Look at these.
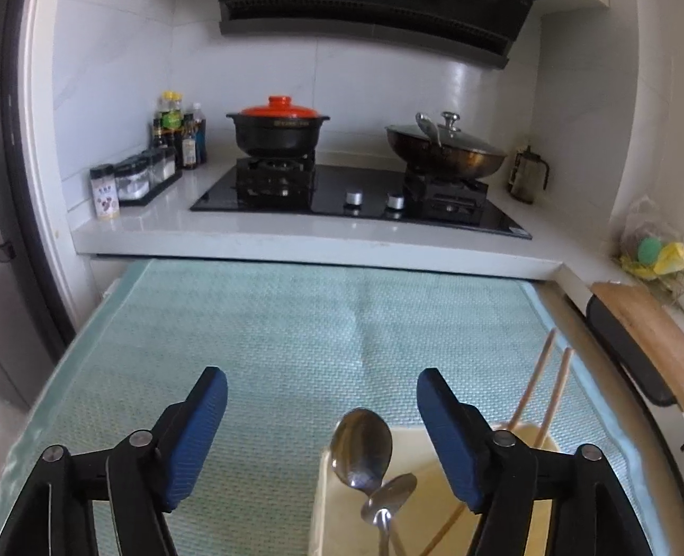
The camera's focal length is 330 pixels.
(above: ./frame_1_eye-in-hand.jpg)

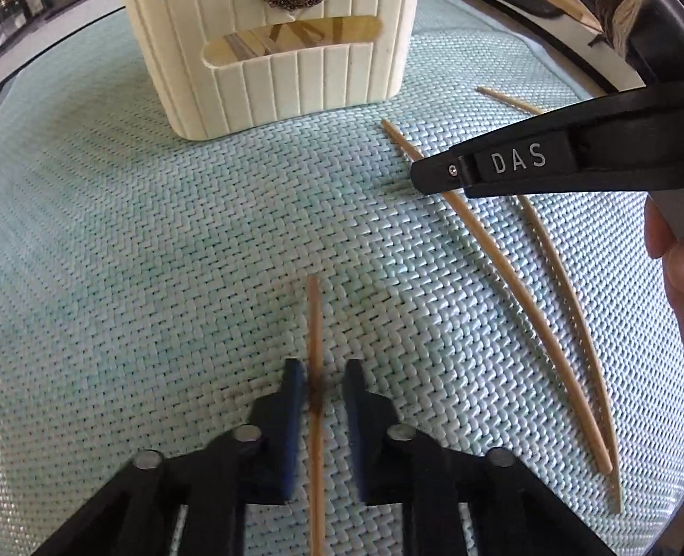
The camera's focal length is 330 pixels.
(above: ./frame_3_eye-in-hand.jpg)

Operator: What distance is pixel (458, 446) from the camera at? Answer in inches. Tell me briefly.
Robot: About 4.5 inches from the camera.
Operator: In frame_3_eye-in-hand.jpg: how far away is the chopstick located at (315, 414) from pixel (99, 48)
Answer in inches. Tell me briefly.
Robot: Roughly 19.8 inches in a straight line.
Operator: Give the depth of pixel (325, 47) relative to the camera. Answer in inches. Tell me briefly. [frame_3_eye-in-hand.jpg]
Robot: About 5.8 inches.
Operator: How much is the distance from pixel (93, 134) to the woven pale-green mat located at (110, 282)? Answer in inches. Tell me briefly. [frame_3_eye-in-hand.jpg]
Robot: Just about 5.8 inches.
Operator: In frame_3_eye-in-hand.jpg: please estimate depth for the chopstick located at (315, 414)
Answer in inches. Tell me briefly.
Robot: 4.7 inches or so.
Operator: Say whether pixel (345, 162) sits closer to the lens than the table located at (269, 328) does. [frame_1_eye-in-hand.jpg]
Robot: no
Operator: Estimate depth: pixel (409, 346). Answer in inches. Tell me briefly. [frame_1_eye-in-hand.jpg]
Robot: Depth: 16.9 inches.
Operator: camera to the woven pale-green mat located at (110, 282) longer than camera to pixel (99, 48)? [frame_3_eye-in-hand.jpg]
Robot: no
